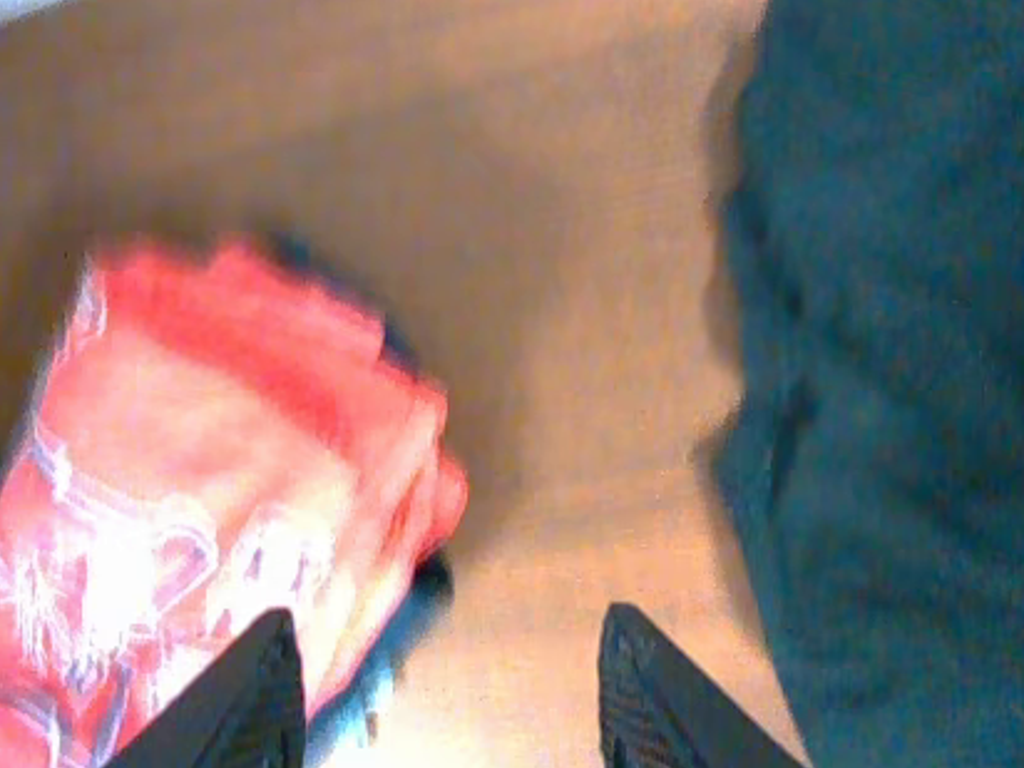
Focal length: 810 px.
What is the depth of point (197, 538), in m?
0.339
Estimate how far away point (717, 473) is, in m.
0.417
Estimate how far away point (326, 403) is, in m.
0.361
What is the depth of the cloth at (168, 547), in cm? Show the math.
Physical span ≈ 17.9 cm
Opposite edges: (3, 476), (374, 637)
Apparent span = √((374 - 3)² + (637 - 476)²) = 404 px
Depth = focal length × physical span / apparent span = 810 × 17.9 / 404 = 35.9 cm
